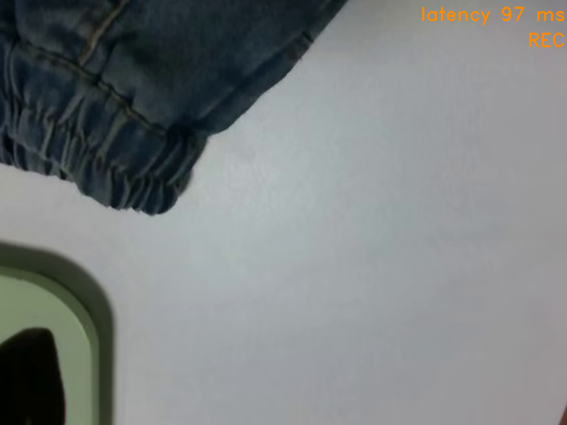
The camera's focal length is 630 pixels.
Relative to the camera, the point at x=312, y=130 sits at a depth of 240 mm.
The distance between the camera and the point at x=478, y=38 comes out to 217 mm.
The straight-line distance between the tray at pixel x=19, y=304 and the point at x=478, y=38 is 222 mm.
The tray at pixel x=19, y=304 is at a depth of 286 mm.
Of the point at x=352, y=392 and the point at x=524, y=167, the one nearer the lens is the point at x=524, y=167.
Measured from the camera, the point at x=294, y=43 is 217 mm away.
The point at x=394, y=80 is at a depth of 227 mm.
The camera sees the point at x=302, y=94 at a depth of 235 mm.
